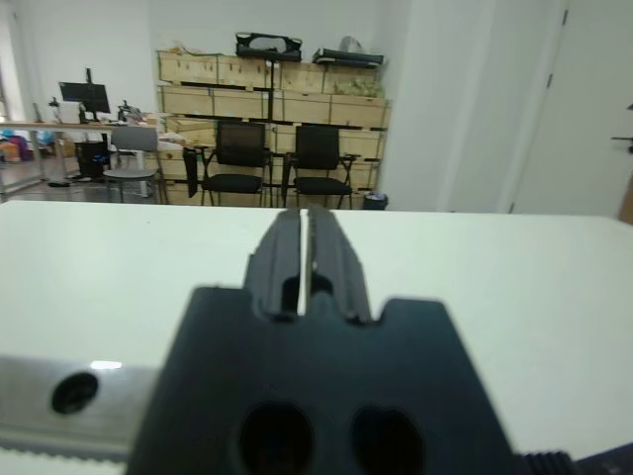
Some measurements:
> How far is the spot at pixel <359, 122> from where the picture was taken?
3.000 meters or so.
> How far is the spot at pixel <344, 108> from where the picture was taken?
2.958 meters or so.
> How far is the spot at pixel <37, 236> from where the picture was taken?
0.430 meters or so.
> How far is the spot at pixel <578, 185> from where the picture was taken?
2.144 meters or so.
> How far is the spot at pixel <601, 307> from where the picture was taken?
0.338 meters or so.
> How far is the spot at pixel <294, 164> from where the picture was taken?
2.904 meters or so.
